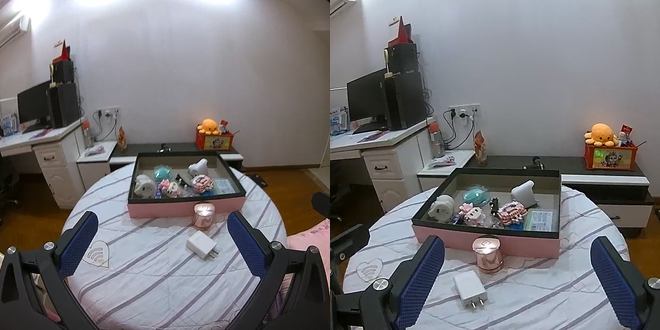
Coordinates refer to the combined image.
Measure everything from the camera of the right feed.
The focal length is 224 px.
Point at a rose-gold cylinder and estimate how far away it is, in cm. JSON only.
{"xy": [488, 255], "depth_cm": 33.2}
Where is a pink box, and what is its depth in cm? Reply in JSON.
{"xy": [455, 237], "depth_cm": 38.9}
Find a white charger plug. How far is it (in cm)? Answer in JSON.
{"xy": [469, 287], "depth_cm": 30.3}
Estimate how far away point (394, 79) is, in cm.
115.6
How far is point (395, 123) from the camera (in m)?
1.295
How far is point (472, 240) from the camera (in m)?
0.385
